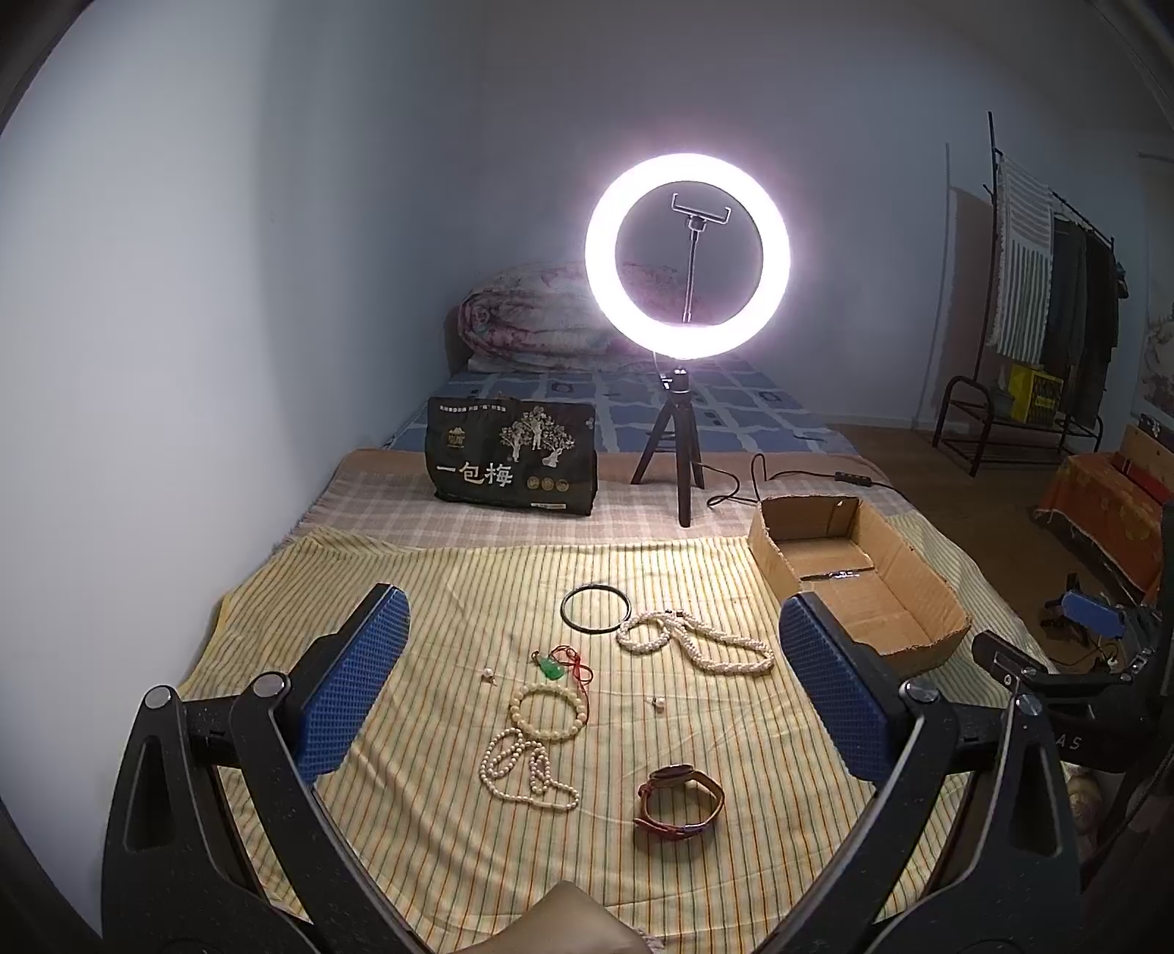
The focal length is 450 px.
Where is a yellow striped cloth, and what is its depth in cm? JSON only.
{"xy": [441, 588], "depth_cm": 45.9}
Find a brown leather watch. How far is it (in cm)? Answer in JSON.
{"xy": [681, 804], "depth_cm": 25.4}
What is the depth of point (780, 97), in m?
1.298
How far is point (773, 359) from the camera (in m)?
1.842
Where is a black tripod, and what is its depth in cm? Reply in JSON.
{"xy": [682, 422], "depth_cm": 59.2}
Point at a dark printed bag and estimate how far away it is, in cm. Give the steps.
Pixel: (512, 459)
Opposite edges: (508, 507), (515, 398)
Size in pixels = sqrt((515 - 508)^2 + (507 - 398)^2) = 109 px
Real size ≈ 14.7 cm
Depth = focal length * real size / size in pixels = 450 * 14.7 / 109 = 60.7 cm
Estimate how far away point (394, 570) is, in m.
0.473
